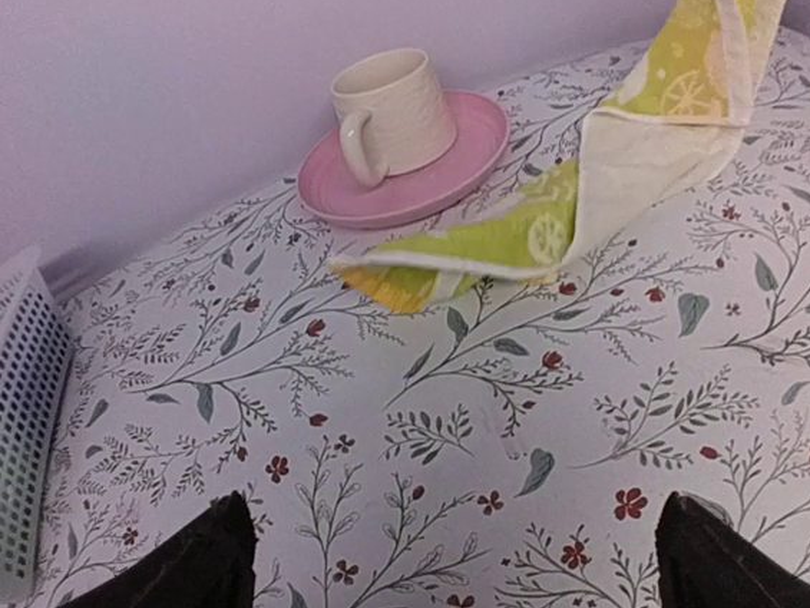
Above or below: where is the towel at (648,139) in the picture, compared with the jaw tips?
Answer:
Above.
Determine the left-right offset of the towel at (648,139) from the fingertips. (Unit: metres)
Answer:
Right: 0.140 meters.
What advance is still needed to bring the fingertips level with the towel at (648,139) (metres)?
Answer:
0.279 meters.
